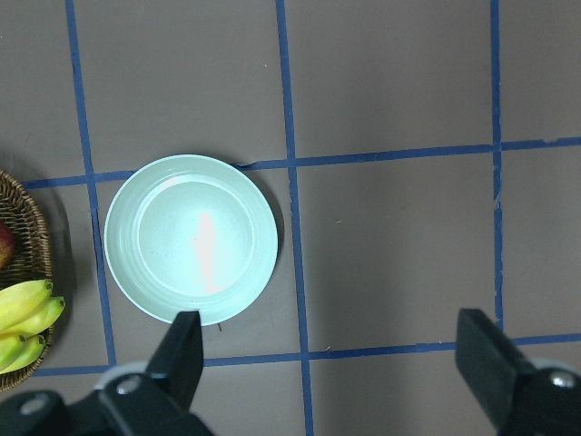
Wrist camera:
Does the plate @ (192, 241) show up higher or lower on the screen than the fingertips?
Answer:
The plate @ (192, 241) is higher in the image.
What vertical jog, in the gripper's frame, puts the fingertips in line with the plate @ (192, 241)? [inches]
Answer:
Go 2.4 inches down.
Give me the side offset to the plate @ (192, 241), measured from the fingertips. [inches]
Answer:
Probably 5.6 inches to the left.
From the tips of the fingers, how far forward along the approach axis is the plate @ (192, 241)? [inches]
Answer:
That'd be 13.1 inches.
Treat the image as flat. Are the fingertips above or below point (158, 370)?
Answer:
The fingertips appear above point (158, 370) in the image.
